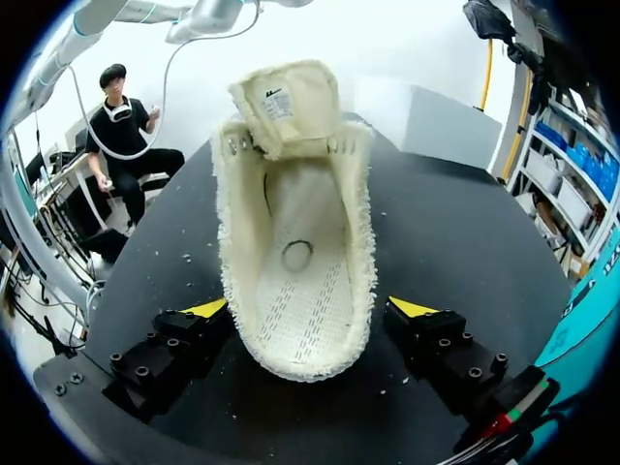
**is the spot at pixel (476, 161) behind the spot at pixel (371, 195) depth-wise
(Y/N)**
Y

**Can you tell how far the spot at pixel (336, 269) is from the camera in inches? Number only.**
5.6

**i need the depth for the spot at pixel (273, 292)
I need it in inches. Number only.**
5.0

**What's the depth of the spot at pixel (368, 355) in this frame in inches? Number only.**
4.3

**dist the spot at pixel (273, 292) to the spot at pixel (336, 269) in inches? Number only.**
1.8

**Farther one, the spot at pixel (204, 210) or the spot at pixel (194, 110)?**
spot at pixel (194, 110)

**how far apart the spot at pixel (194, 110) and the spot at pixel (371, 195)
I need it in inches. Number only.**
61.8

